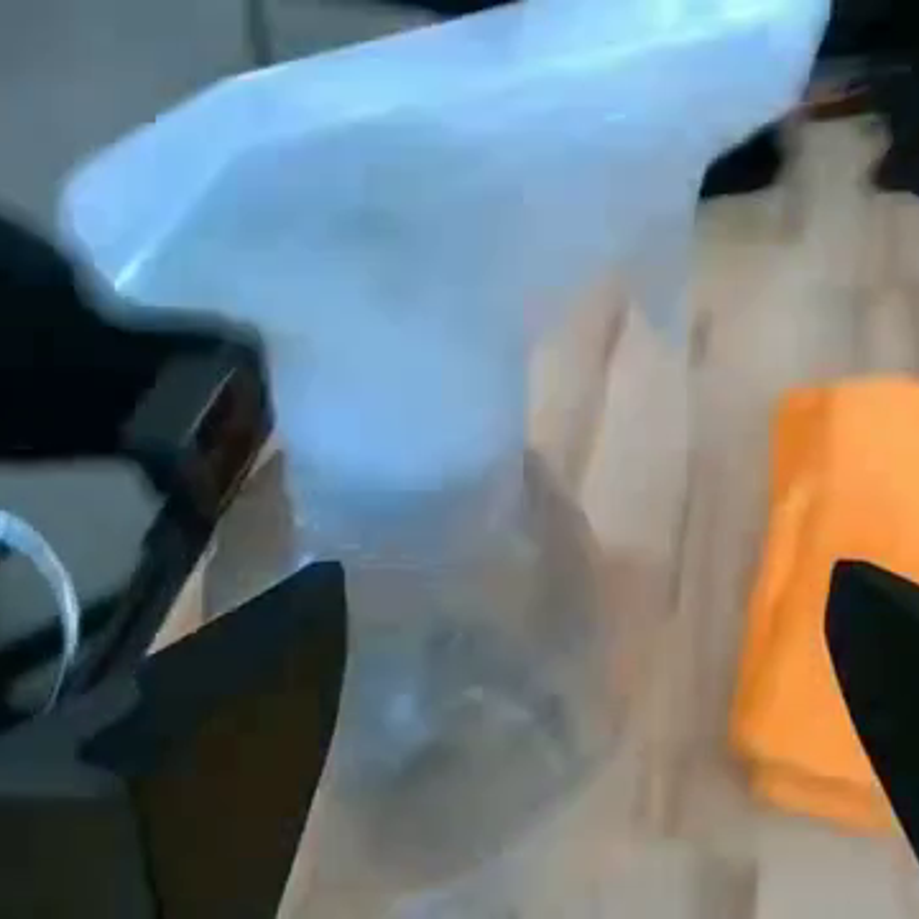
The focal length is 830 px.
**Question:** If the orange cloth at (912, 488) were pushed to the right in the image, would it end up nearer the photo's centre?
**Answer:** no

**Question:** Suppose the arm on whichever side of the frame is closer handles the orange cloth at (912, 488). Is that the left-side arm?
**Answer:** no

